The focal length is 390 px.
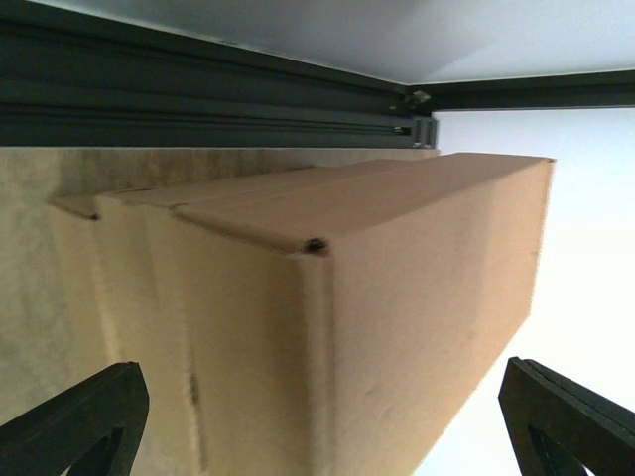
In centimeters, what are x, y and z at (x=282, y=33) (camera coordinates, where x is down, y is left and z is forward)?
(-14.0, 2.6, 26.0)

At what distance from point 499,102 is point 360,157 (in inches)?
7.58

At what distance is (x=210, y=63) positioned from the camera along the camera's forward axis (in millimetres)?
261

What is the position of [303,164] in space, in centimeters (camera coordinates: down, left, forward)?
(-5.8, 1.4, 29.3)

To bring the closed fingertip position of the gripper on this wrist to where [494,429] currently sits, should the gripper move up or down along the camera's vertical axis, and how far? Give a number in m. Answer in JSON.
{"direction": "down", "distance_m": 0.214}

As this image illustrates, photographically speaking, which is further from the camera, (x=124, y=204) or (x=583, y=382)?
(x=583, y=382)

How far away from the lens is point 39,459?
6.1 centimetres

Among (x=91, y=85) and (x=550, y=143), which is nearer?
(x=91, y=85)

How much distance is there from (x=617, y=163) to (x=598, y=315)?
0.524 ft

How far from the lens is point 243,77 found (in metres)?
0.283

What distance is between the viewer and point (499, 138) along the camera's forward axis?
1.460ft

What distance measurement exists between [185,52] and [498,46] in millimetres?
221

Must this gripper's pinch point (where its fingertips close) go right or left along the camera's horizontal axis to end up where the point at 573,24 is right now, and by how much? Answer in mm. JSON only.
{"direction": "right", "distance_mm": 153}

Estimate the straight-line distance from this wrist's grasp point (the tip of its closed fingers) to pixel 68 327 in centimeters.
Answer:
15.2

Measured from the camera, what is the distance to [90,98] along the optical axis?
193 mm

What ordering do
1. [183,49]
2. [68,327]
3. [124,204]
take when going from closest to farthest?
1. [124,204]
2. [68,327]
3. [183,49]

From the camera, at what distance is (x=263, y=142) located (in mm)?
280

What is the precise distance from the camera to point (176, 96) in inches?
8.99

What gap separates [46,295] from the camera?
0.576ft

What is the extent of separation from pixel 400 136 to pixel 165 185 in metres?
0.298

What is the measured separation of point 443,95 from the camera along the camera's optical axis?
45.6 centimetres

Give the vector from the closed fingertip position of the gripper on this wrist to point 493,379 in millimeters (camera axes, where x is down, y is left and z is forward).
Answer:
(143, -221, 401)

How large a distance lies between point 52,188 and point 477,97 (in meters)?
0.419

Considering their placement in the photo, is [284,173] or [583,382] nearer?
[284,173]

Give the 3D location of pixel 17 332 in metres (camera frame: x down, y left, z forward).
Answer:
(0.040, 0.134, 0.170)

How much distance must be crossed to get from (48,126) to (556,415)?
8.66 inches

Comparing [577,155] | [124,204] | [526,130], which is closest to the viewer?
[124,204]
